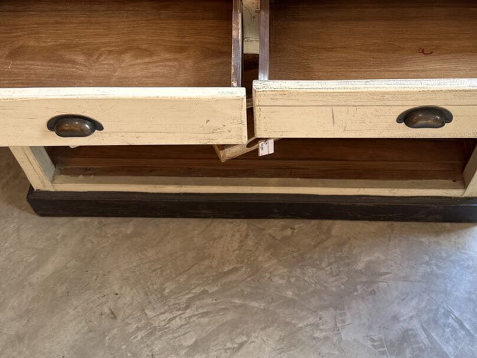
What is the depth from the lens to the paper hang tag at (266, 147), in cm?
103.9
